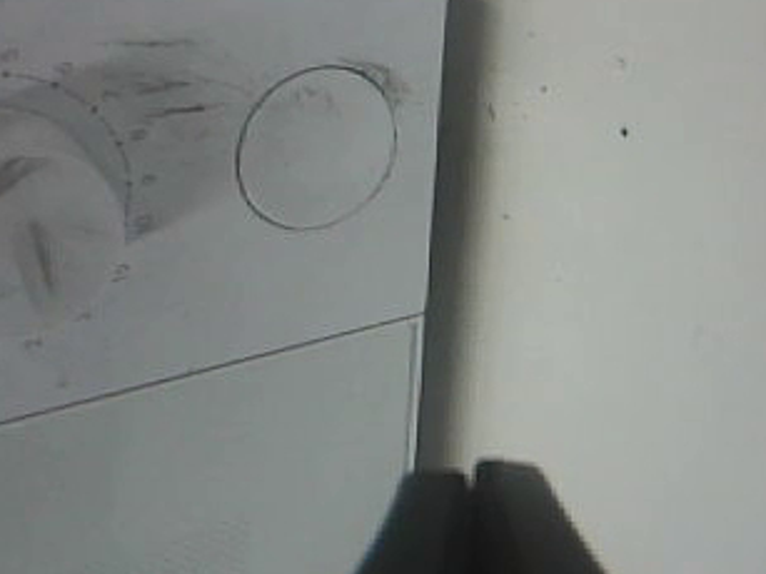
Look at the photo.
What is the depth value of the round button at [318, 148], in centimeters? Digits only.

25.1

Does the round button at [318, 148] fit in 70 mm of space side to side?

yes

